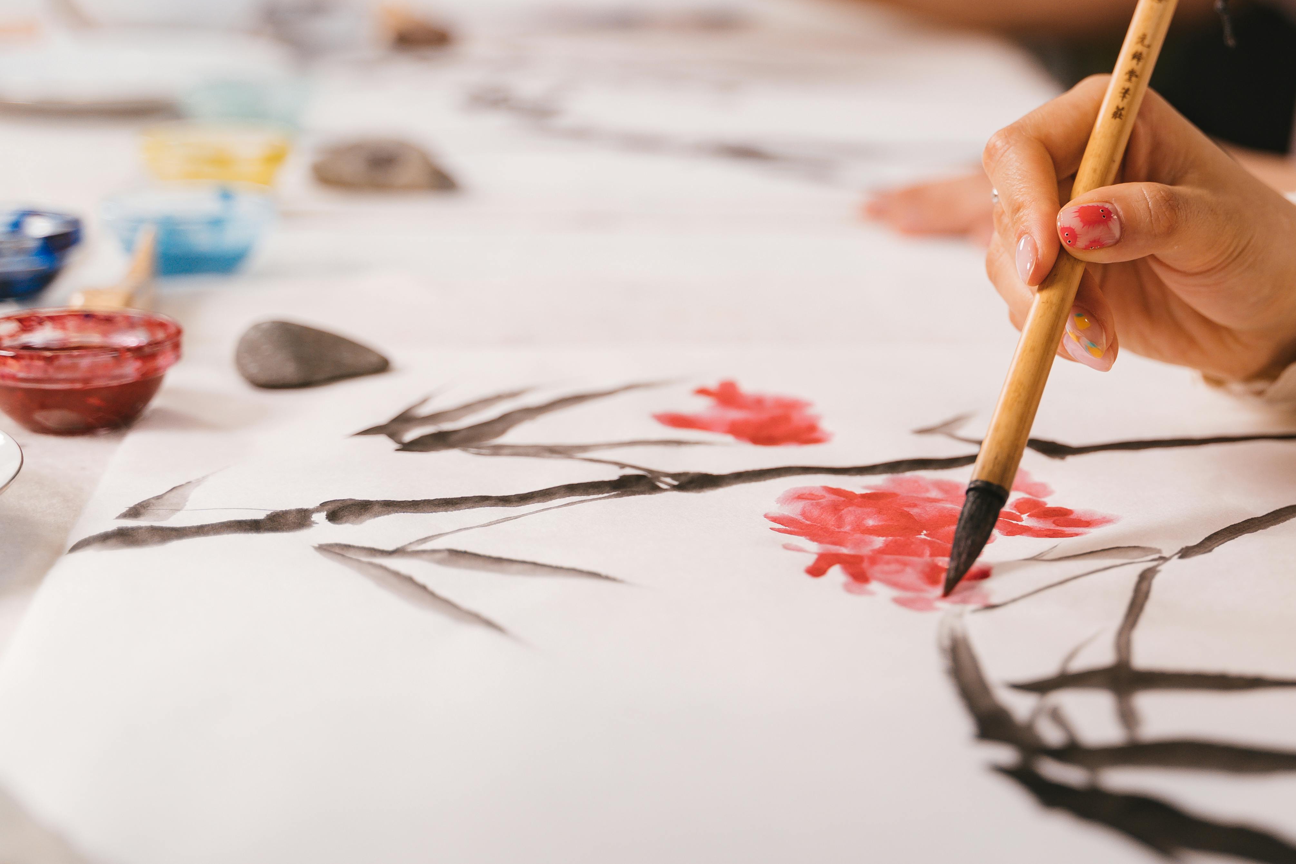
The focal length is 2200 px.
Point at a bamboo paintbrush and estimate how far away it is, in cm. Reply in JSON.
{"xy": [1088, 174], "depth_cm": 63.1}
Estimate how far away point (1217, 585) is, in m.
0.59
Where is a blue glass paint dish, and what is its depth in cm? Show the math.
Location: (193, 225)
Edges: (103, 221), (265, 226)
Size in pixels = √((265 - 103)² + (226 - 221)²) = 162 px
Real size ≈ 5.9 cm
Depth = focal length · real size / size in pixels = 2200 · 5.9 / 162 = 80.1 cm
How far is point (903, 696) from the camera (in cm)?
54.7
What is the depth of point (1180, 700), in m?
0.55
